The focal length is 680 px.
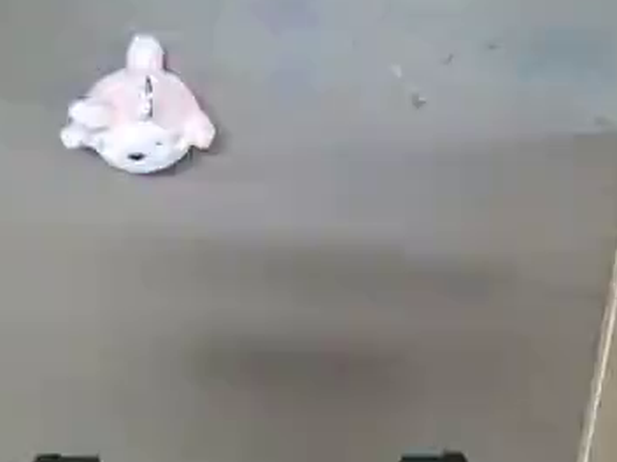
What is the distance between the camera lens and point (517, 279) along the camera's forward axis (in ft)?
1.816

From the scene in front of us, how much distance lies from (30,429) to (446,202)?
0.397 meters

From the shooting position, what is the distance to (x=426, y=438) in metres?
0.573

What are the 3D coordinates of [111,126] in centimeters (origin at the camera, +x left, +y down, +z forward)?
(13.4, -7.1, 46.1)

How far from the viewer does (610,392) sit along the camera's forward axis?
0.537 metres

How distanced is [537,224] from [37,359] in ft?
1.393

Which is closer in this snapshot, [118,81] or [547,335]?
[118,81]

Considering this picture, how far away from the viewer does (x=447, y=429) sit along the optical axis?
57.2 cm

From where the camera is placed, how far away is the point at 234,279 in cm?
54.9

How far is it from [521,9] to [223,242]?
0.956 feet

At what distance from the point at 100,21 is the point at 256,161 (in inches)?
6.25

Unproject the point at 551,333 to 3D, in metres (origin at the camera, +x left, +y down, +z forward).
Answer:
(-0.201, 0.085, 0.561)

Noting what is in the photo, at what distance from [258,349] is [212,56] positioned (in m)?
0.236

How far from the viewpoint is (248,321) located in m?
0.555

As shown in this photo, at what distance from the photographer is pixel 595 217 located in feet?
1.795

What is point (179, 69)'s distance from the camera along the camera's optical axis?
0.525 metres

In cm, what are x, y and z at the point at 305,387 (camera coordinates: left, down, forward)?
(0.2, 13.2, 56.4)

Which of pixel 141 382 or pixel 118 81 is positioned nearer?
pixel 118 81

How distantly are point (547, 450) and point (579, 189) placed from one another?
22.4 cm

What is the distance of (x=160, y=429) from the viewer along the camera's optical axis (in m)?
0.567
